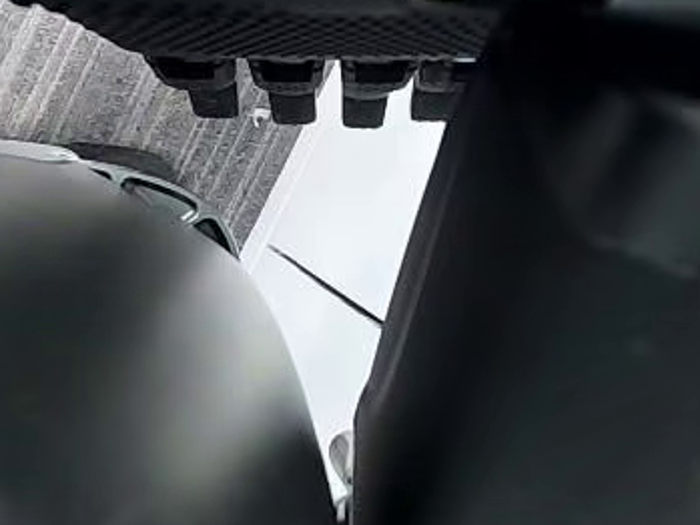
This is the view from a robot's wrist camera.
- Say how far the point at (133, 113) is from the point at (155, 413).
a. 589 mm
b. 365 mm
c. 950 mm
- a.
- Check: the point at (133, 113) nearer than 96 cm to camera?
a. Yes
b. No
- a.
